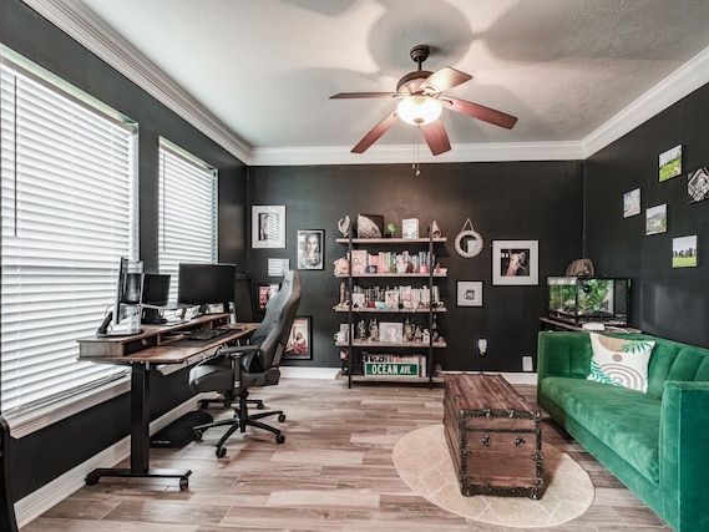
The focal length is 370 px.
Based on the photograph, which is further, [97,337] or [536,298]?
[536,298]

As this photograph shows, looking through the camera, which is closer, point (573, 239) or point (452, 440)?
point (452, 440)

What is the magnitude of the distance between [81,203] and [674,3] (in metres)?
3.59

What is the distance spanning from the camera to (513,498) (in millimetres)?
2015

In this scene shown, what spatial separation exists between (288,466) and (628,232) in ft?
11.4

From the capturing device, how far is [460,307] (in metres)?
4.23

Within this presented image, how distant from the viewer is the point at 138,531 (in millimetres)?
1862

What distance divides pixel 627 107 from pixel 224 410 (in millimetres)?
4549

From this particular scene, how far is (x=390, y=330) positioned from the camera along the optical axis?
4122mm

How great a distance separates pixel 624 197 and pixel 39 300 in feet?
14.8

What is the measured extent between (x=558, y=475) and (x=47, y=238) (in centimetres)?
330

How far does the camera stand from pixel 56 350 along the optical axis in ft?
7.05

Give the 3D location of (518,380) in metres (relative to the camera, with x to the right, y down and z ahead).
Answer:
(1.89, 1.31, 4.12)

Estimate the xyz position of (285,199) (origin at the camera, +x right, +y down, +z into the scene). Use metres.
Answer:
(-0.82, -0.80, 4.50)

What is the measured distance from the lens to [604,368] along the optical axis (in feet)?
8.86

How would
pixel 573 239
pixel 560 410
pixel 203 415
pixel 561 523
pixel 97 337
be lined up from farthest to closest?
1. pixel 573 239
2. pixel 203 415
3. pixel 560 410
4. pixel 97 337
5. pixel 561 523

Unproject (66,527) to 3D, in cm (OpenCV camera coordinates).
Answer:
(-143, 131, 189)

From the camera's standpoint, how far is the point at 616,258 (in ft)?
11.3

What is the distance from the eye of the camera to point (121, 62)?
2.51 m

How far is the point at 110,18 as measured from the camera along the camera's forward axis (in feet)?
7.22

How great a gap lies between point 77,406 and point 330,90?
2.74 meters

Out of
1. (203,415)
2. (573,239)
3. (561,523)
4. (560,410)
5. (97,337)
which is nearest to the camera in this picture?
(561,523)

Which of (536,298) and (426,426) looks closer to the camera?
(426,426)
